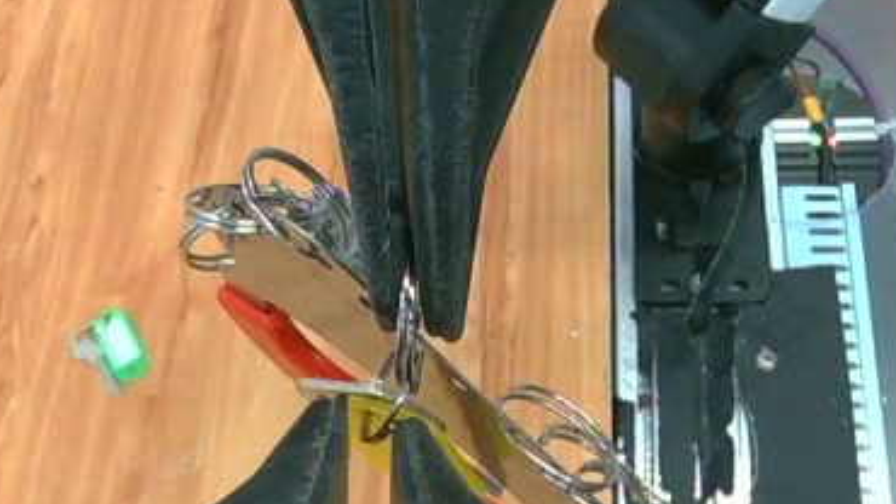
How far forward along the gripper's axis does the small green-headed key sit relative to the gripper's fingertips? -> around 26 centimetres
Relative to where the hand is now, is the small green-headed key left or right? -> left
